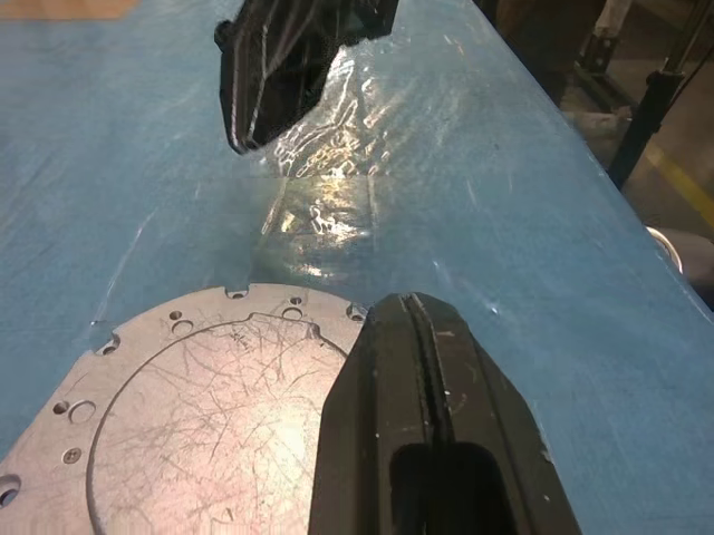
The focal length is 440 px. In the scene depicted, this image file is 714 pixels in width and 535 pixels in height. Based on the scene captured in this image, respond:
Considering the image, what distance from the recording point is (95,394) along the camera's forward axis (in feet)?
0.40

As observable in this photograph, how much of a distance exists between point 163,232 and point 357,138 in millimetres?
120

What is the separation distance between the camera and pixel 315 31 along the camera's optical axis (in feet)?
0.41

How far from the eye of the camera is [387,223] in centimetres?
20.3

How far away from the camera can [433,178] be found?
0.23m

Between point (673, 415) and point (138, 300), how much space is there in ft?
0.62

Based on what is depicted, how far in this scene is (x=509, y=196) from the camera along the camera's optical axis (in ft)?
0.72

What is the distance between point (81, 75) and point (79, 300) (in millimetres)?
215

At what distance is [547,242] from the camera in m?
0.20

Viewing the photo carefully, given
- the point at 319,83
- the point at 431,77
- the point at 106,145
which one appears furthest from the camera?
the point at 431,77

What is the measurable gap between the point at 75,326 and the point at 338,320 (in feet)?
0.32

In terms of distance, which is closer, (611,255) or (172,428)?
(172,428)

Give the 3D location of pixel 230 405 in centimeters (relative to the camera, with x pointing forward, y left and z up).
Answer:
(11.6, 3.4, -3.5)

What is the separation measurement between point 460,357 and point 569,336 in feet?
0.35

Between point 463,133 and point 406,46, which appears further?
point 406,46

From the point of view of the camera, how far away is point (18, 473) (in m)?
0.10

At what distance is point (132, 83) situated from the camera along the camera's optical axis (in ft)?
0.97

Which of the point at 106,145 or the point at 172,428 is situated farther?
the point at 106,145

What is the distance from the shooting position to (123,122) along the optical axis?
259 millimetres

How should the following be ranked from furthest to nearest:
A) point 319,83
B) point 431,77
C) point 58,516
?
point 431,77, point 319,83, point 58,516

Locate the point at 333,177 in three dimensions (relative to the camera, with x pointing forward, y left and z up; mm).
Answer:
(229, 13, 49)

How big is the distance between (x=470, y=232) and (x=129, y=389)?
14.7cm

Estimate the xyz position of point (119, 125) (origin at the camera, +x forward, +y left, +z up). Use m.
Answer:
(0.256, 0.140, 0.087)
